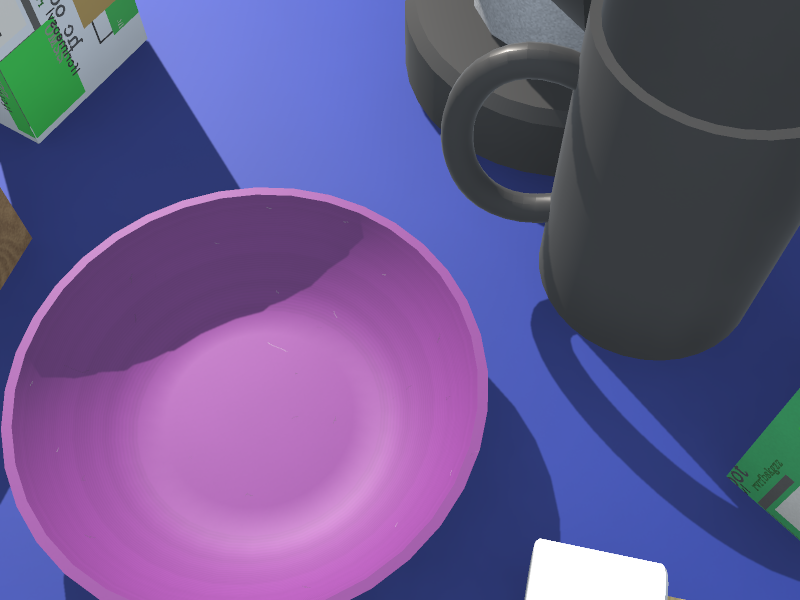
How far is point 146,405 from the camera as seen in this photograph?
0.301 metres

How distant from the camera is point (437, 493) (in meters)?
0.263

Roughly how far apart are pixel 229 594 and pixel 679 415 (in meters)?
0.150

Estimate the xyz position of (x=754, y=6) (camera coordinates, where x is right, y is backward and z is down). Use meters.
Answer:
(0.101, -0.266, -0.084)

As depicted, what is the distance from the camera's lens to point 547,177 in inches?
13.78

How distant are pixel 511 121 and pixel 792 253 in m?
0.110

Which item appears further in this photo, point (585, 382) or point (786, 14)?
point (585, 382)

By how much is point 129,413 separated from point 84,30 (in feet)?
0.503

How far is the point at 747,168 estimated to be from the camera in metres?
0.223

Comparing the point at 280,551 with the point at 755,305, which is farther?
the point at 755,305

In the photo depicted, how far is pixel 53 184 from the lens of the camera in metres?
0.352

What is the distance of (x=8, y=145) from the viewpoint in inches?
14.24

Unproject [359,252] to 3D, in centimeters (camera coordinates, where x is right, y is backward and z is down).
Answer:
(-1.3, -31.0, -1.6)

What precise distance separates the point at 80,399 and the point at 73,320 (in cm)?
2.5

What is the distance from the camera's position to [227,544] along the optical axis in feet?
0.904

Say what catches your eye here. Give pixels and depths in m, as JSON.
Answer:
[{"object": "bowl", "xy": [245, 402], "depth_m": 0.301}]

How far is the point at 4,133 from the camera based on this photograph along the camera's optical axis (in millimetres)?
365

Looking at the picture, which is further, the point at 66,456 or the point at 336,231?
the point at 336,231
